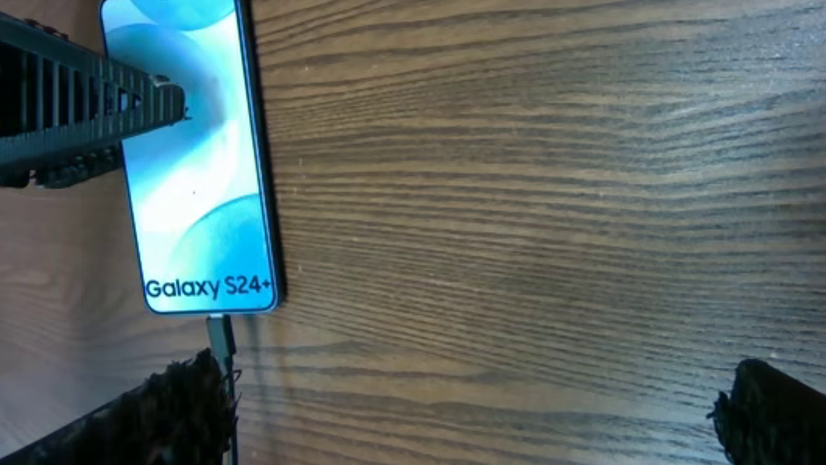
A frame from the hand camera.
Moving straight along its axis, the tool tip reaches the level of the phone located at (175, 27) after 175 millimeters.
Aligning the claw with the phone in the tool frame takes 148 millimeters left and 47 millimeters up.
